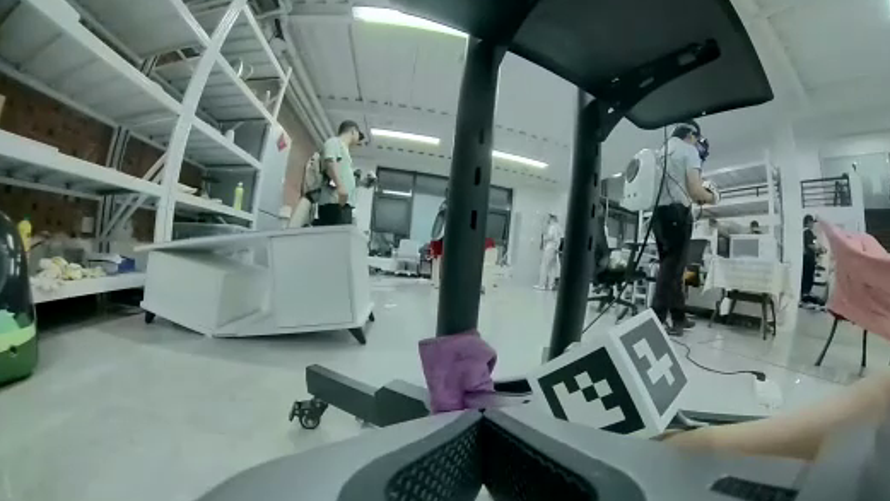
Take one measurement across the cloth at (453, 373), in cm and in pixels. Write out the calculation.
True size ≈ 7.6 cm
Opposite edges: (424, 379), (493, 367)
Size in pixels = sqrt((493 - 424)^2 + (379 - 367)^2) = 70 px
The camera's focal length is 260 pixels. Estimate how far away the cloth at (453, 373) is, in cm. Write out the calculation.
Depth = focal length * true size / size in pixels = 260 * 7.6 / 70 = 28.2 cm
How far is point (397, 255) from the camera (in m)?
5.370
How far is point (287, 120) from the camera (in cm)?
289.0
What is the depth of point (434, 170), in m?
5.413
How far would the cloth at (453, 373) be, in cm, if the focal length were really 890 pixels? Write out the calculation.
Depth = focal length * true size / size in pixels = 890 * 7.6 / 70 = 96.6 cm
